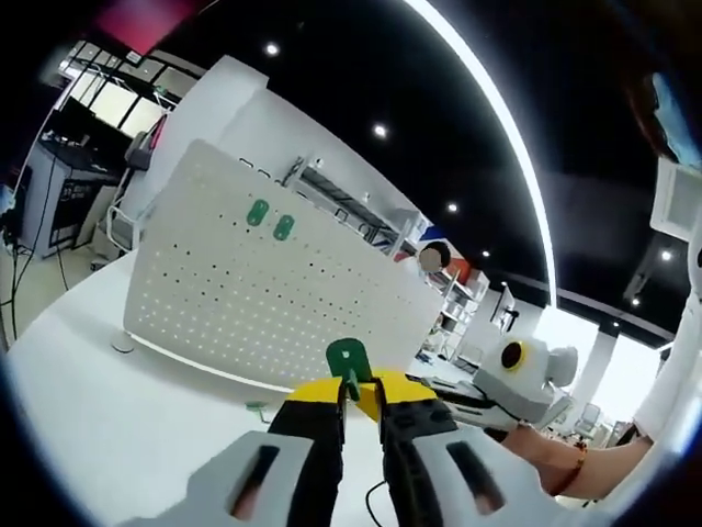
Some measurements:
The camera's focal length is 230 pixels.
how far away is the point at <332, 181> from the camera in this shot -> It's roughly 231.6 centimetres from the lens.
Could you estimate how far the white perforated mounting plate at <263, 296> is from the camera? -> 38.4 centimetres, roughly.
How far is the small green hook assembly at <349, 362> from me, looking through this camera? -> The camera is 12.0 centimetres from the small green hook assembly at <349, 362>.
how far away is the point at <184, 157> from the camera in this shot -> It's roughly 25.8 centimetres from the lens.
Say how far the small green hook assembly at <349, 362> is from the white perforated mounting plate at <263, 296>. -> Close to 30.9 centimetres.
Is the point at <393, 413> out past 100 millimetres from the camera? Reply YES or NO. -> NO.
